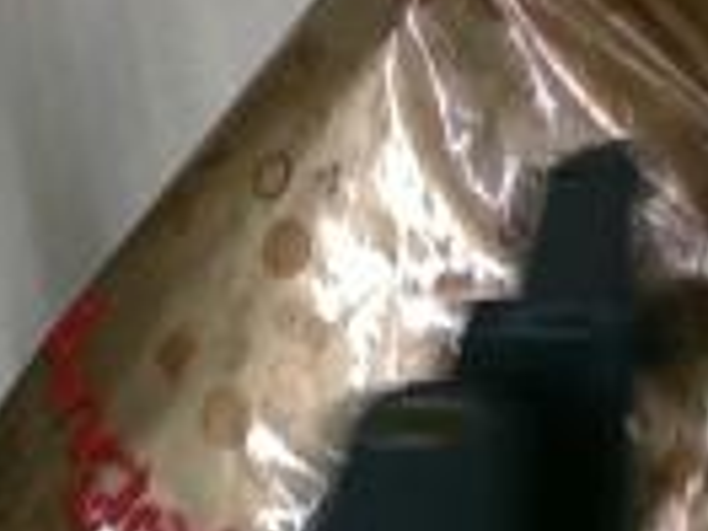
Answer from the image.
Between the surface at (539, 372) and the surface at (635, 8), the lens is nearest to the surface at (539, 372).
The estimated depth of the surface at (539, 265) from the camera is 8 centimeters.
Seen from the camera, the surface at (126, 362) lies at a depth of 12 centimeters.
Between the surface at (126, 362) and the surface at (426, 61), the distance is 4 centimeters.
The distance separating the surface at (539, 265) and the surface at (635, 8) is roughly 3 centimeters.
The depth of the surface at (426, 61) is 11 centimeters.
